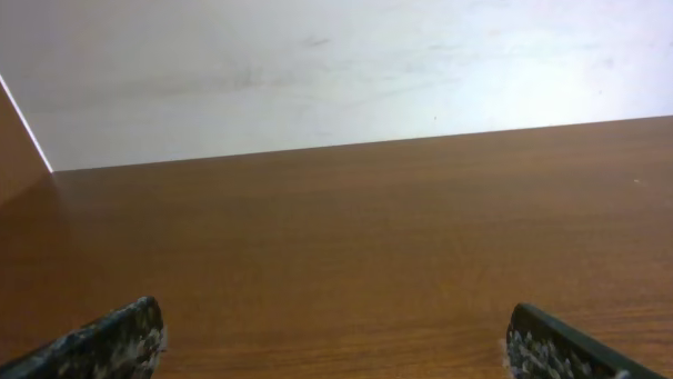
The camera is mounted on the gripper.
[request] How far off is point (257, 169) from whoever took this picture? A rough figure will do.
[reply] It's 583mm away.
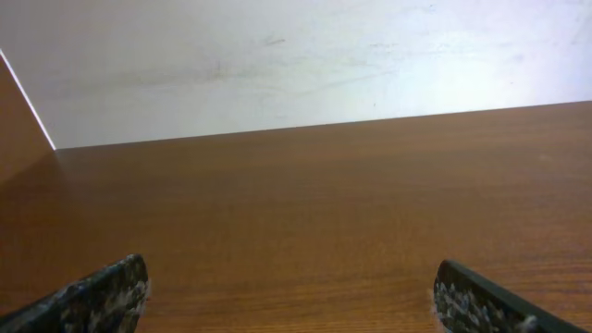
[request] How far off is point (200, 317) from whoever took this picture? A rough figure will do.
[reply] It's 272mm away.
